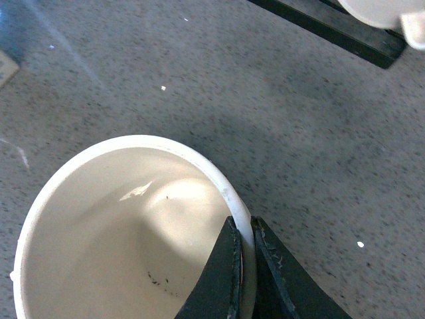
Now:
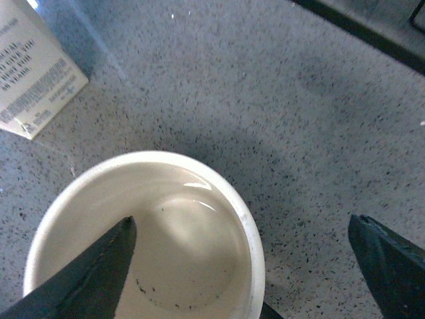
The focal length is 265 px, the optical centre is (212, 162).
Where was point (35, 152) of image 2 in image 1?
out of view
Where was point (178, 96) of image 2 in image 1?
[106, 75]
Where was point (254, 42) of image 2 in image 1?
[175, 20]
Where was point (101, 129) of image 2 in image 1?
[33, 110]
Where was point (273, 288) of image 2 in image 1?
hidden
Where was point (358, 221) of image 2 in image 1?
on the gripper
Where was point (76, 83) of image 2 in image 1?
[4, 69]
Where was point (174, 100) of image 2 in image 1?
[102, 78]
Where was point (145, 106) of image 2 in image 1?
[75, 86]
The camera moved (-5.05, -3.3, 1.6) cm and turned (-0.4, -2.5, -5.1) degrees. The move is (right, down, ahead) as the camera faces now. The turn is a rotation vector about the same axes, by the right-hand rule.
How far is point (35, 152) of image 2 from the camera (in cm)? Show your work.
Match in image 1: out of view, so can't triangulate
Depth by eye ≈ 21.9 cm
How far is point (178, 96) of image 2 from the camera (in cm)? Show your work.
Match in image 1: (106, 75)
Lens distortion: small
With the camera's turn undone = (106, 75) rotated by (0.4, 2.5, 5.1) degrees = (127, 66)
Disparity in x = 127 − 178 = -51 px
Pixels from centre = 127 − 212 = -85 px
Depth = (focal length × move right − pixels from centre × move ahead) / disparity = (265 × (-5.05) − (-85) × 1.6) / (-51) = (-1338.25 − (-136)) / (-51) = -1202.25 / (-51) = 23.6 cm
